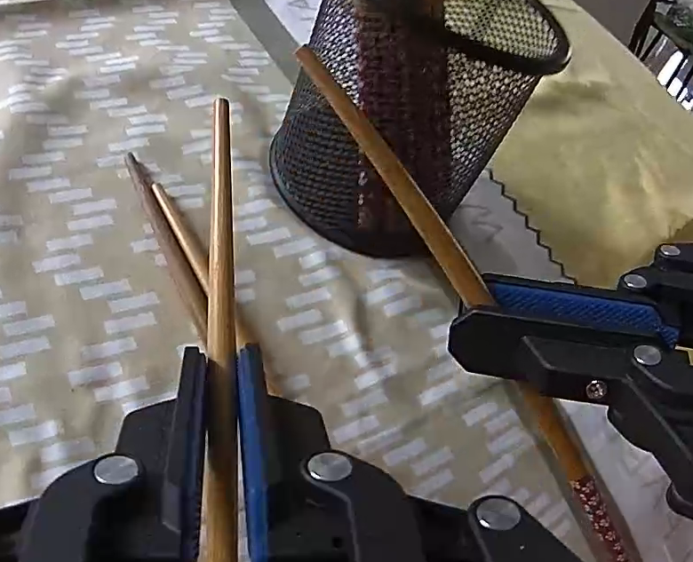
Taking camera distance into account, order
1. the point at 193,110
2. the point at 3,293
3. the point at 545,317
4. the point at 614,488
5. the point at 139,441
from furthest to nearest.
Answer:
the point at 193,110, the point at 614,488, the point at 3,293, the point at 545,317, the point at 139,441

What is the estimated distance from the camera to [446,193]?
0.645ft

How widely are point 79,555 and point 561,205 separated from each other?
27.5 cm

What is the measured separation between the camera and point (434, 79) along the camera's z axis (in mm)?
150

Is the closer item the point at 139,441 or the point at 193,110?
the point at 139,441

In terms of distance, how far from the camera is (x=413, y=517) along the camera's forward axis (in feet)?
0.25

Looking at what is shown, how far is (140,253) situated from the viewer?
0.579ft

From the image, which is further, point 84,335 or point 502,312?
point 84,335

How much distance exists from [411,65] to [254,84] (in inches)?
4.75

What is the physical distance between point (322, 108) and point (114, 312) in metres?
0.10

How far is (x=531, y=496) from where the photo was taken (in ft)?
0.59

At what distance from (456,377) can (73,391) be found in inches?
5.09

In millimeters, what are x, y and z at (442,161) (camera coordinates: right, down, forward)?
(33, -39, 178)

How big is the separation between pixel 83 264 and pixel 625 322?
16.3 centimetres

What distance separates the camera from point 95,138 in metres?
0.20

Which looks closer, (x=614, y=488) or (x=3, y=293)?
(x=3, y=293)

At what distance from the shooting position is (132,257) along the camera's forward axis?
175 mm

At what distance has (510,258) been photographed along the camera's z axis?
240 mm

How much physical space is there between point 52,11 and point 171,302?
18.2 centimetres

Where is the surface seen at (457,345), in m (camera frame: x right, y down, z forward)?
(0.029, 0.017, 0.139)

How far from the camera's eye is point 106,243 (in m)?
0.17

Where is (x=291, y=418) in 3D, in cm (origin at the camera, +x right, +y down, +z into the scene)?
(-1.0, 2.6, 10.3)

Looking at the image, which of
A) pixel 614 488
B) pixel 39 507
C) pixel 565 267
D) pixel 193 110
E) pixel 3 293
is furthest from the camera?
pixel 565 267
